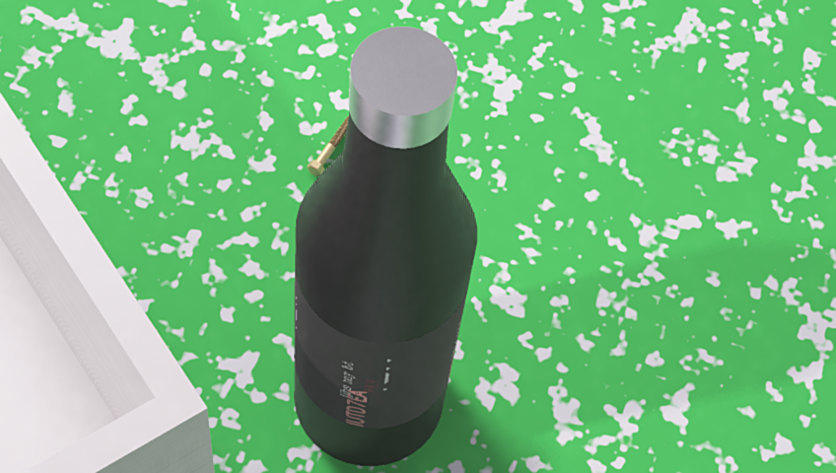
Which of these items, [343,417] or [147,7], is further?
[147,7]

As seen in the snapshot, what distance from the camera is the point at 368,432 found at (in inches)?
24.37

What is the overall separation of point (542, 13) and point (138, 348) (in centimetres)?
30.2

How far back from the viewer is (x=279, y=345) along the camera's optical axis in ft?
2.21

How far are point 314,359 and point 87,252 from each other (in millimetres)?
89

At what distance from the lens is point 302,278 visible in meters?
0.55

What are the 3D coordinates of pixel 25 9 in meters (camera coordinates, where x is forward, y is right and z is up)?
(0.743, -0.176, 0.102)

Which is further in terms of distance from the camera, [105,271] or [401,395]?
[401,395]

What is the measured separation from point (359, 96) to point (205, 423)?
0.14 metres

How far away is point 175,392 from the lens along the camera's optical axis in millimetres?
531

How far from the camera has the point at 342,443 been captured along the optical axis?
63.5 cm

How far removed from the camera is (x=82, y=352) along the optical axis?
2.085 ft

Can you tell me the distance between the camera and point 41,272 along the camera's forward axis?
24.53 inches

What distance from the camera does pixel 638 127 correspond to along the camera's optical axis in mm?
735

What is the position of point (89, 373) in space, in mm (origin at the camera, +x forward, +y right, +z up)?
(650, -129, -54)

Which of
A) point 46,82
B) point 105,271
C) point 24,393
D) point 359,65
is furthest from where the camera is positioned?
point 46,82

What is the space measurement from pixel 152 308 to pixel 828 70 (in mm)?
324
